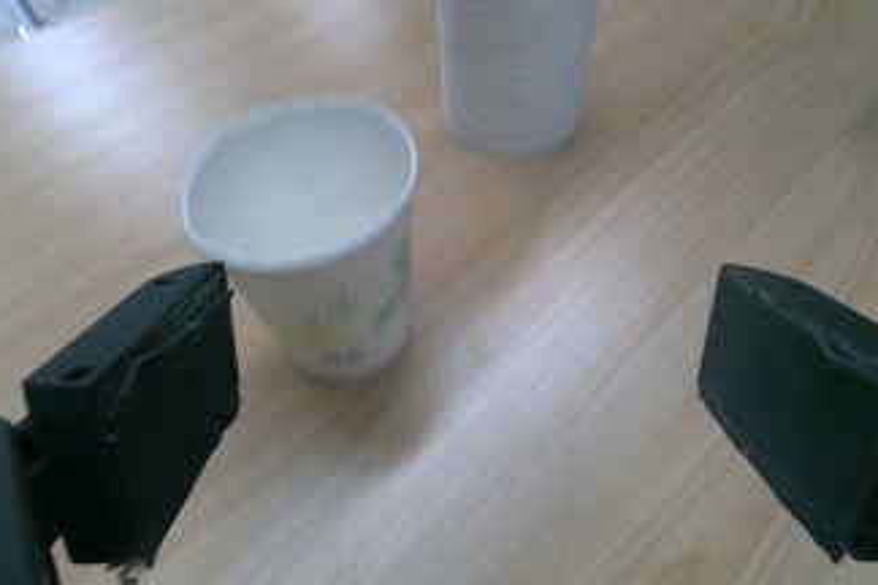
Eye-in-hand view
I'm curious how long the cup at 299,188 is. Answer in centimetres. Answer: 9.1 centimetres
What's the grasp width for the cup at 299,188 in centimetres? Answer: 6.3 centimetres
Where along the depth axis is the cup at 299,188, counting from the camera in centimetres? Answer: 20.5 centimetres
